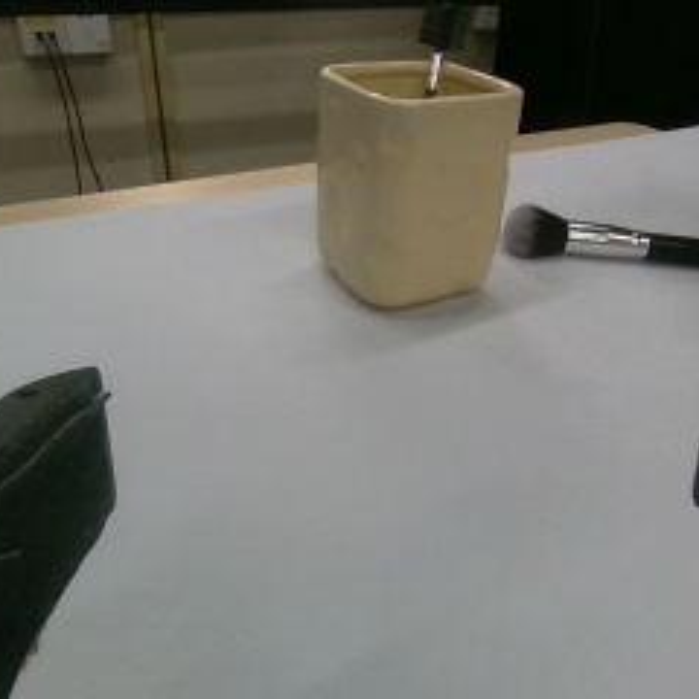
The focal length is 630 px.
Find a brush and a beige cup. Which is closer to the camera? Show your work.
Brush: at (540, 234), depth ~ 38.8 cm
Beige cup: at (415, 149), depth ~ 28.1 cm
Compare the depths: 28.1 < 38.8
Closer to the camera: beige cup
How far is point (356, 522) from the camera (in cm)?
22.0
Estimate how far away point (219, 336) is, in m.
0.312
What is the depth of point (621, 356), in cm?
31.0
